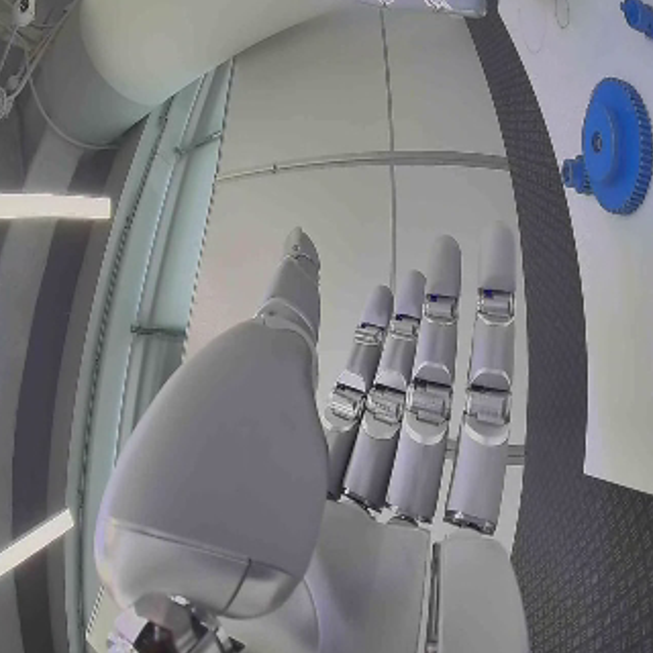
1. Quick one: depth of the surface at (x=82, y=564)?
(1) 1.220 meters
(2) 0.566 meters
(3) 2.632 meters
(1)
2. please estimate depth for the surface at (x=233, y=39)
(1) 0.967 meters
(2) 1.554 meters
(1)
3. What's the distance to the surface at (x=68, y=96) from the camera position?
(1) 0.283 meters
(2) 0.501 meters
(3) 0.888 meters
(3)
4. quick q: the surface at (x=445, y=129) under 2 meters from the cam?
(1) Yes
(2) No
(1)
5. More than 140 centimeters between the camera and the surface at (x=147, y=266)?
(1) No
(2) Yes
(2)
